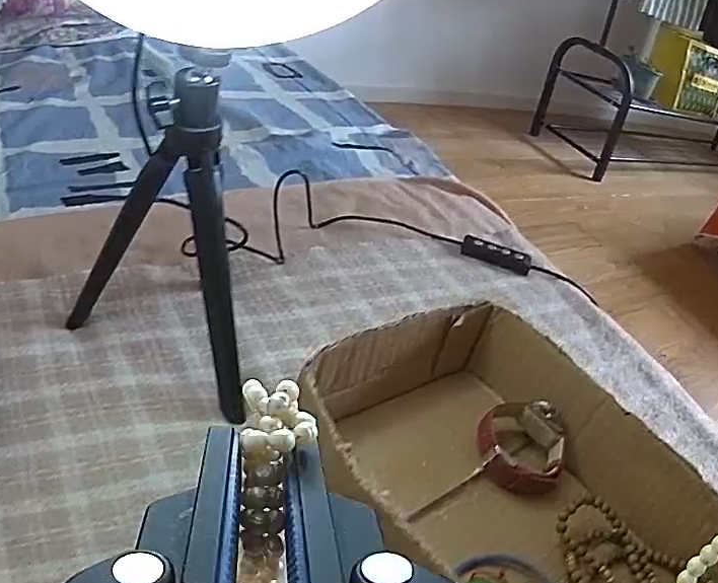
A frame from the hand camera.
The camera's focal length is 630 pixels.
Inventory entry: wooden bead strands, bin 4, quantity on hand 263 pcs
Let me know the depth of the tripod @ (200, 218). 33.6 cm
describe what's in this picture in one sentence A gripper holds a beaded piece of jewelry beside an open cardboard box with a red-banded watch and beads in it, with a lit lamp on a black tripod standing on a bed.
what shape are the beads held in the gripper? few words small and round
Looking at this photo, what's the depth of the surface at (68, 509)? 28.6 cm
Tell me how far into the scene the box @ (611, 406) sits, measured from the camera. 36.7 cm
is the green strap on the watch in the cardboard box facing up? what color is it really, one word Red
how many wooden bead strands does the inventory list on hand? The inventory lists 263 pcs on hand.
